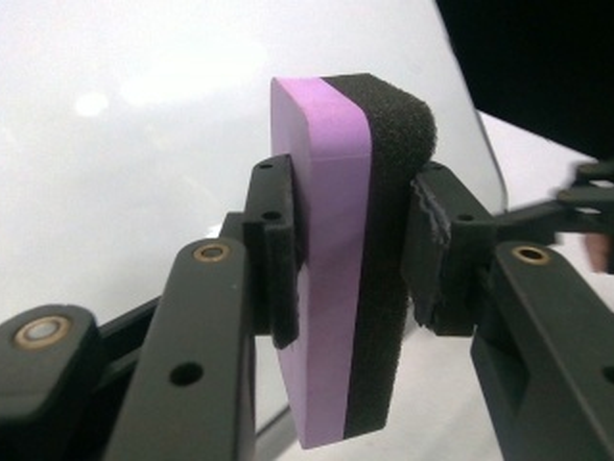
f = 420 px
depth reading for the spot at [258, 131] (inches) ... 8.8
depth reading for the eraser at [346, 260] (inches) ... 4.1
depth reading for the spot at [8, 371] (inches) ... 2.1
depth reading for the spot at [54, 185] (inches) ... 6.9
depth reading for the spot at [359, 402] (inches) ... 5.2
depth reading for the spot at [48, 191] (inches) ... 6.8
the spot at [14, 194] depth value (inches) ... 6.6
